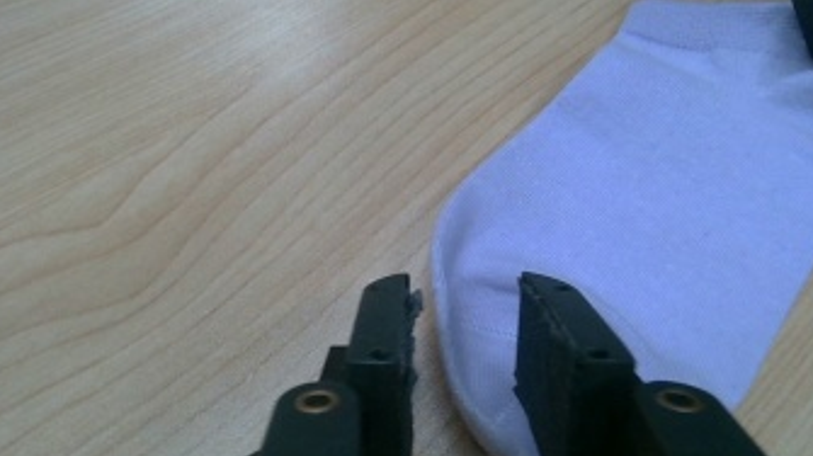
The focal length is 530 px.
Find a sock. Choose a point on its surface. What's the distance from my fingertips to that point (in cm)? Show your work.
Where the fingertips would meet: at (457, 298), depth ≈ 11.2 cm
Sock: at (668, 195), depth ≈ 13.4 cm
Ahead = object depth - fingertip depth = 13.4 - 11.2 = 2.2 cm
Right of the fingertips ≈ 5.6 cm
Down from the fingertips ≈ -2.6 cm
Distance = √(ahead² + right² + down²) = √(2.2² + 5.6² + (-2.6)²) = 6.6 cm
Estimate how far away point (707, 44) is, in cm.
16.7
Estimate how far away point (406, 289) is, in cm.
9.4
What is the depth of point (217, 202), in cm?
14.0
